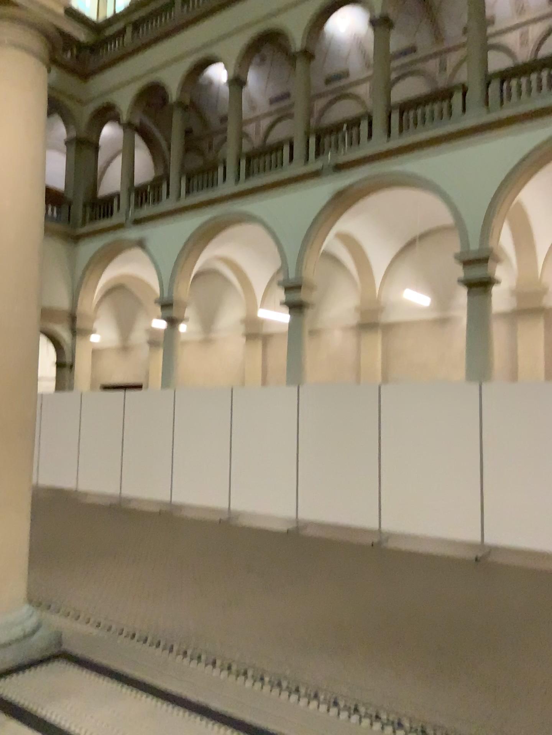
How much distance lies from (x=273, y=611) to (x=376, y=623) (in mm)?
741

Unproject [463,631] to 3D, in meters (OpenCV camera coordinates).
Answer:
(1.23, 1.77, 4.08)

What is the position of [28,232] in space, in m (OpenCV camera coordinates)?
(-1.63, -0.87, 4.04)

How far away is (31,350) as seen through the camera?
401 centimetres

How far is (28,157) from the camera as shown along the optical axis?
4051 millimetres

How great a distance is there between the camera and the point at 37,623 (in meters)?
3.81

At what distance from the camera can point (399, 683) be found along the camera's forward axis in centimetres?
359

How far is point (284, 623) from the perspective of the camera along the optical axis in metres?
4.27

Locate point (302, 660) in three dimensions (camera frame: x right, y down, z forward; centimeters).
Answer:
(15, 183, 382)

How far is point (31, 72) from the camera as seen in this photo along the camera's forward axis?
4.14 metres

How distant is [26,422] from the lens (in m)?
3.96

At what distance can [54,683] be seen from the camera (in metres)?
3.47

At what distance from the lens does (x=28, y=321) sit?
3990mm

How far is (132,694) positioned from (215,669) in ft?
1.69
